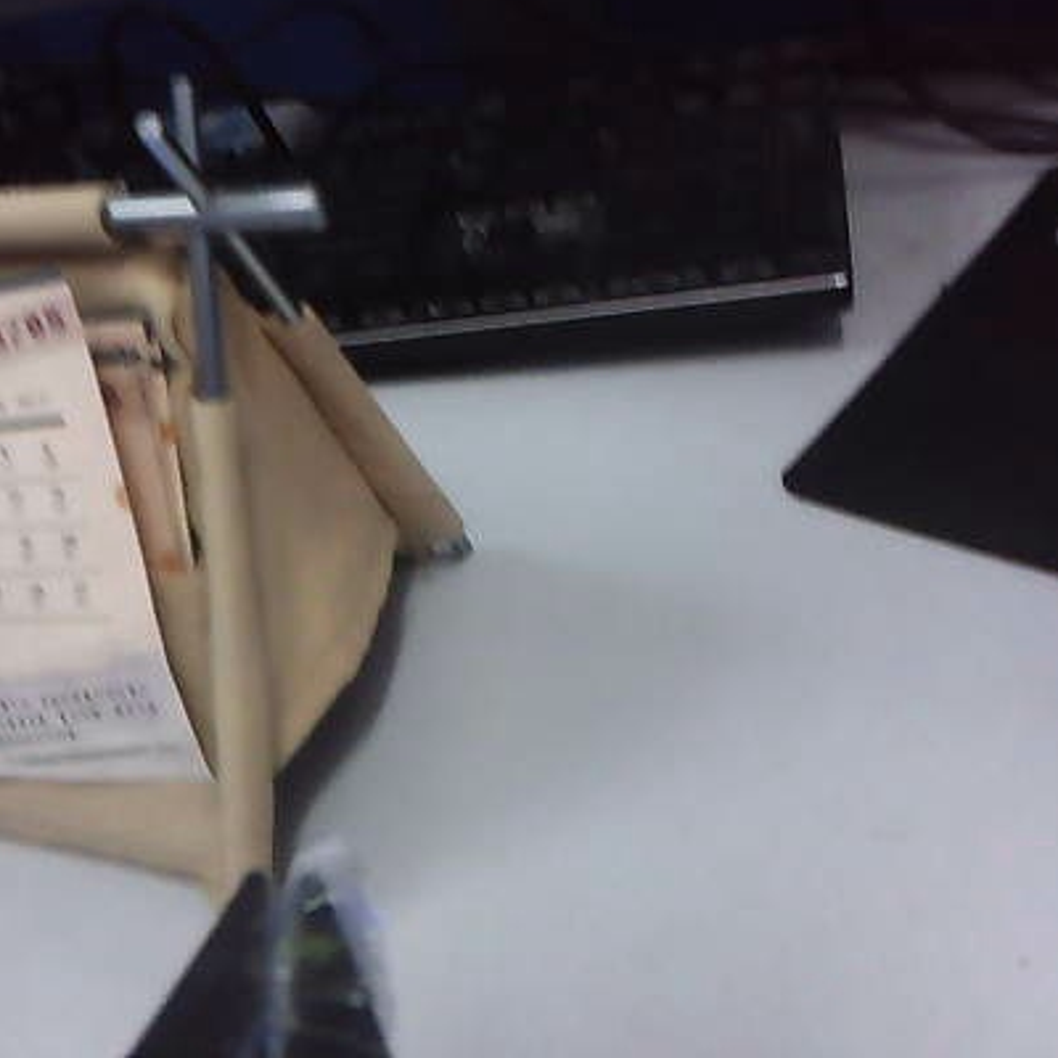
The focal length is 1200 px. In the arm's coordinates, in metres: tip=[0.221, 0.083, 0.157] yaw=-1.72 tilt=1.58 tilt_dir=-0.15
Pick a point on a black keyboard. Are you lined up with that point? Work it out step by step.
Black keyboard: at (617, 212)
Spot straight below the gripper: below the image
Offset right in the image ≈ 0.059 m
Offset up in the image ≈ 0.332 m
Image right, in the arm's axes = (cos(yaw), sin(yaw)) = (cos(-1.72), sin(-1.72)) = (-0.149, -0.989)
Image up, in the arm's axes = (-sin(yaw), cos(yaw)) = (0.989, -0.149)
Move = offset right × image right + offset up × image up = 0.059 × (-0.149, -0.989) + 0.332 × (0.989, -0.149) = (0.320, -0.108) m
Goal = tip + move = (0.221, 0.083) + (0.320, -0.108) = (0.541, -0.025) m
Distance to move = √(0.320² + (-0.108)²) = 0.338 m
Lined up (within 0.02 m)? 0.338 ≥ 0.02, so no
